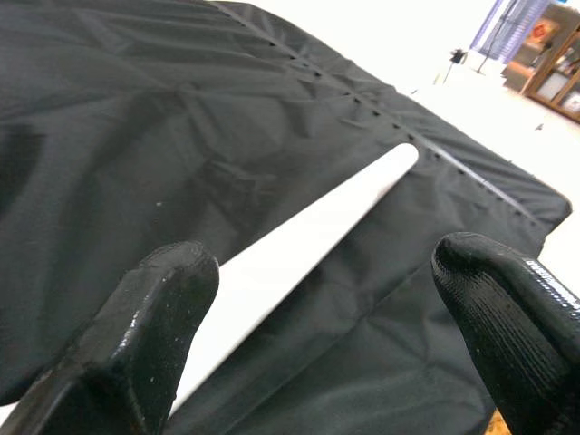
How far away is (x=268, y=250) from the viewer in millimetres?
216

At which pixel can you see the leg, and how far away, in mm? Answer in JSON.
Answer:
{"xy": [308, 240], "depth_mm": 239}

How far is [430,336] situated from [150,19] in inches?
19.02

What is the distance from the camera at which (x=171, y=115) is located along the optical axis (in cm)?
31.4

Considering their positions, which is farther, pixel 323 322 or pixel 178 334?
pixel 323 322

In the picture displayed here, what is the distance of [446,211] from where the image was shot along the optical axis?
34.6cm

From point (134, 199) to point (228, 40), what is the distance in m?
0.35

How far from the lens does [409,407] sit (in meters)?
0.19

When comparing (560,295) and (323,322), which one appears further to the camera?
(323,322)

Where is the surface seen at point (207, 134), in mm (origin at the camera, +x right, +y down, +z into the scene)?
(-70, -69, 309)

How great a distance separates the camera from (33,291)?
0.563 feet

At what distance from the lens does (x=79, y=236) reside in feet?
0.66

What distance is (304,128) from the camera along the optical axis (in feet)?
1.23

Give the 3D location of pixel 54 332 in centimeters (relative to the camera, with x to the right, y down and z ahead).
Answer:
(-10.4, 5.1, 16.2)

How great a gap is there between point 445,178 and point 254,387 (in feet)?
1.05

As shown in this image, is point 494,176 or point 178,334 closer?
point 178,334

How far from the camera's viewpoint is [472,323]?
0.266 ft

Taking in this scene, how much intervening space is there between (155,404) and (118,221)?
16.9cm
